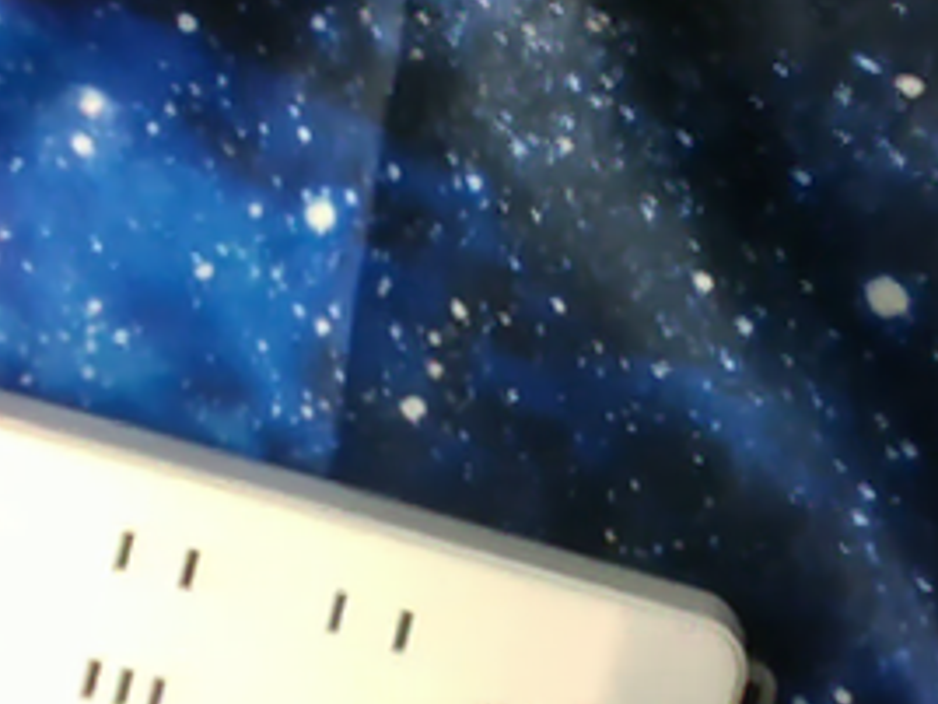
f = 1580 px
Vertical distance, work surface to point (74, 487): 26 mm
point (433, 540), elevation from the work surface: 24 mm
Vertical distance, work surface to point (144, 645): 26 mm
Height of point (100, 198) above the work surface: 0 mm
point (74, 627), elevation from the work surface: 26 mm
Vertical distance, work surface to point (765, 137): 0 mm
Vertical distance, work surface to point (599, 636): 25 mm
